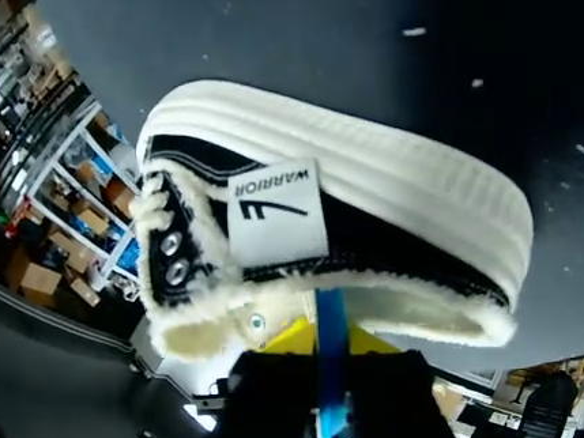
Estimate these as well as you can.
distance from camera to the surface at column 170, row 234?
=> About 12.3 centimetres.
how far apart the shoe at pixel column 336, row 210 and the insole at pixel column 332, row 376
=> ~5.6 centimetres
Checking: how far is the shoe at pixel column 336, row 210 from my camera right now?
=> Roughly 9.5 centimetres from the viewpoint.
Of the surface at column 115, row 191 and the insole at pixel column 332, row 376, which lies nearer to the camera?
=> It looks like the insole at pixel column 332, row 376 is nearer.
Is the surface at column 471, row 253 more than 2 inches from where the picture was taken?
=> Yes.
